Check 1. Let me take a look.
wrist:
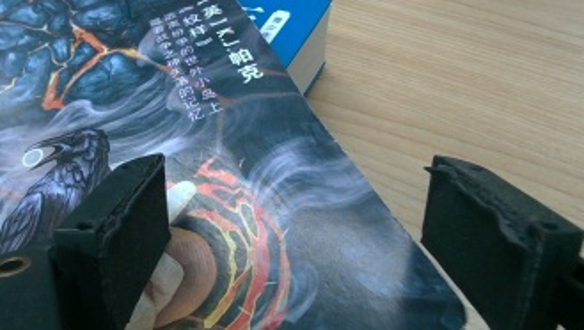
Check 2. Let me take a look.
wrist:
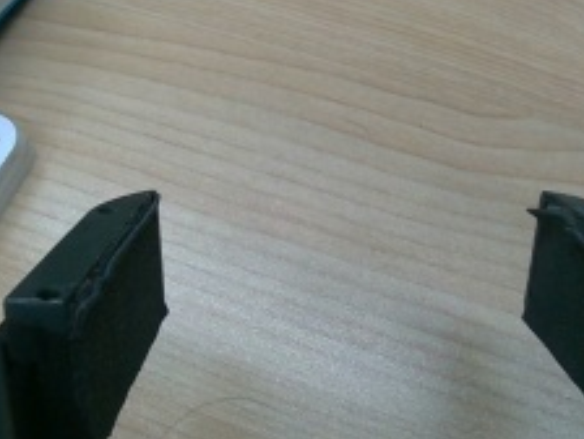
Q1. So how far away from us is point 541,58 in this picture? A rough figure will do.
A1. 16 centimetres

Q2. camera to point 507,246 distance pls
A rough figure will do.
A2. 14 centimetres

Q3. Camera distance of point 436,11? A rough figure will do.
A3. 17 centimetres

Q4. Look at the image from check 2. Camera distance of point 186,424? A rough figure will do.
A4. 13 centimetres

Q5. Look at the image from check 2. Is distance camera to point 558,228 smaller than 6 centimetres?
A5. no

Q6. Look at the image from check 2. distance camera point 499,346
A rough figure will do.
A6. 13 centimetres

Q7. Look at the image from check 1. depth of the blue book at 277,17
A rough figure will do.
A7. 16 centimetres

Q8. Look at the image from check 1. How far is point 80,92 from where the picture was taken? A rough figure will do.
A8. 12 centimetres

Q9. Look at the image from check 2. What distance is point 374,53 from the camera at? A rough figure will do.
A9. 17 centimetres

